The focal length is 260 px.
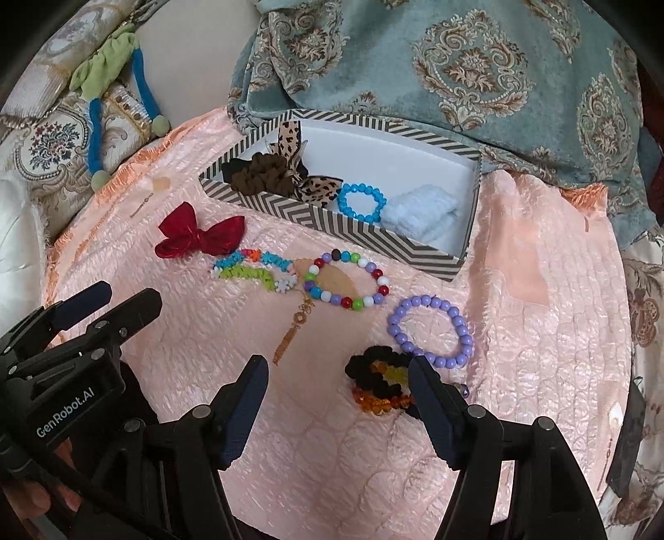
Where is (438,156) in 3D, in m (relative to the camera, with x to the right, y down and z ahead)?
(0.159, -0.211, 0.325)

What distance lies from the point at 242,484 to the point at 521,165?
0.52 metres

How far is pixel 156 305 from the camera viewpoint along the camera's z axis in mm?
124

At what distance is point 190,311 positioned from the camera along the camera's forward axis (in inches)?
8.46

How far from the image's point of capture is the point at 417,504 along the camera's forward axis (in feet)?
0.42

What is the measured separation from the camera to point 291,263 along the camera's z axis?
23.5 centimetres

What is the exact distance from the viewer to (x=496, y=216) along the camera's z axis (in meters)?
0.24

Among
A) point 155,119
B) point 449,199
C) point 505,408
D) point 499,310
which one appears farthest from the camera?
point 155,119

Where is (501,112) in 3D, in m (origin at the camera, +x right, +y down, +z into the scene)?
(0.283, -0.308, 0.280)

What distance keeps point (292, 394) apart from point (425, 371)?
0.11 meters

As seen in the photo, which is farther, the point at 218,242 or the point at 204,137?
the point at 204,137

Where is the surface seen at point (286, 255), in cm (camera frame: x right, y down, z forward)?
(-4.8, -3.9, 24.7)

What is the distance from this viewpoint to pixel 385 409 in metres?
0.16

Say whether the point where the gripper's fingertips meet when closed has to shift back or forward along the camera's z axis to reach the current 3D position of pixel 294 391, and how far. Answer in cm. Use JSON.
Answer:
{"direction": "forward", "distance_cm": 4.8}

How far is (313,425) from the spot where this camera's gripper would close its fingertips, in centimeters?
6.7

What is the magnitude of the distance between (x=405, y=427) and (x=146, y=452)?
0.16m

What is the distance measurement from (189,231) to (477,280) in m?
0.30

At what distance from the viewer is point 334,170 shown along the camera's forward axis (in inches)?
12.38

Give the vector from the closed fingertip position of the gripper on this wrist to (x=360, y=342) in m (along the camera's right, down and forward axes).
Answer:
(0.019, 0.000, 0.067)

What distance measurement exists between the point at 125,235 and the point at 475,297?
414mm

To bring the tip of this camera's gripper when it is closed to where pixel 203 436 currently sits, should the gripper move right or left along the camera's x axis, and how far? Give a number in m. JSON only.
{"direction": "left", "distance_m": 0.041}

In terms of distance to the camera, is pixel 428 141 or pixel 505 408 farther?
pixel 428 141

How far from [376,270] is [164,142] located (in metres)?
0.61

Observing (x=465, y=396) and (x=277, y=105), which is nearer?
(x=465, y=396)

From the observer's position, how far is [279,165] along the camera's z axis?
0.26 metres

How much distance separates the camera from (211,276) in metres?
0.23

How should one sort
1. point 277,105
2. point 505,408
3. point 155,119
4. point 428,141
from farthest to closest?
point 155,119, point 277,105, point 428,141, point 505,408
